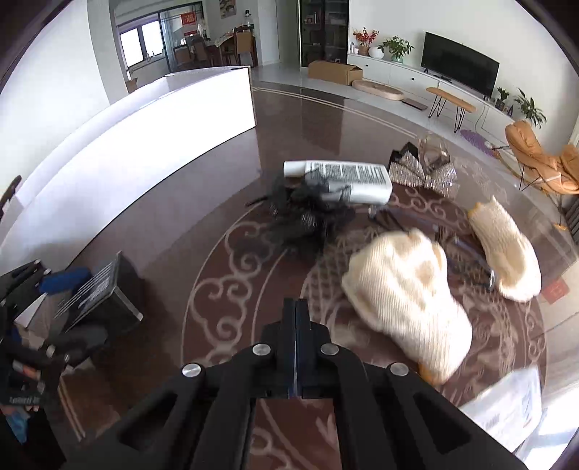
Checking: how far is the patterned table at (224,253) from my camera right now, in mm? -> roughly 166 millimeters
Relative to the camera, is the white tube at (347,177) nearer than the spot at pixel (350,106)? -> yes
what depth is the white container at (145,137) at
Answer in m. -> roughly 0.195 meters
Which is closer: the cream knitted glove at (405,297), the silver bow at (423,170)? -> the cream knitted glove
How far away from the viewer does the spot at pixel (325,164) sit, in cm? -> roughly 19.9 centimeters
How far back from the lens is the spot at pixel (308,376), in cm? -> roughly 6.8 centimeters
